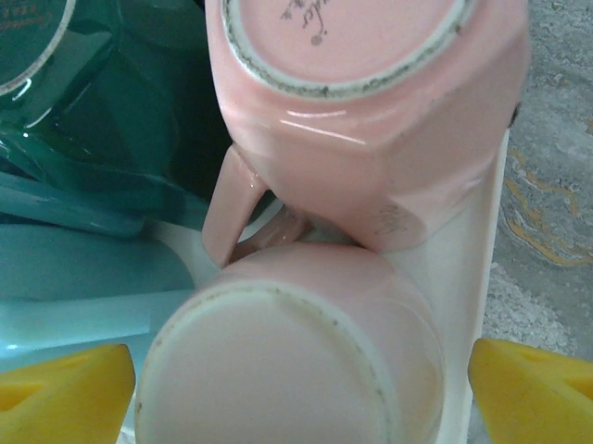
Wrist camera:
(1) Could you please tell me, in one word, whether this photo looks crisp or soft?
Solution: Soft
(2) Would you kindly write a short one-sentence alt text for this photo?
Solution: Pink, teal and dark green ceramic pieces sit close together in a white container between two yellow gripper fingers.
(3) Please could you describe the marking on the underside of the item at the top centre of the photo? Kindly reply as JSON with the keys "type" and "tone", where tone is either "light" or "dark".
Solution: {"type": "script-like lettering", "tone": "dark"}
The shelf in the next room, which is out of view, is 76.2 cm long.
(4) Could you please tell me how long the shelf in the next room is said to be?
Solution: The shelf in the next room is said to be 76.2 cm long.
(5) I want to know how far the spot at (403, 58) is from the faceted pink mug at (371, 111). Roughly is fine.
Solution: 10 mm
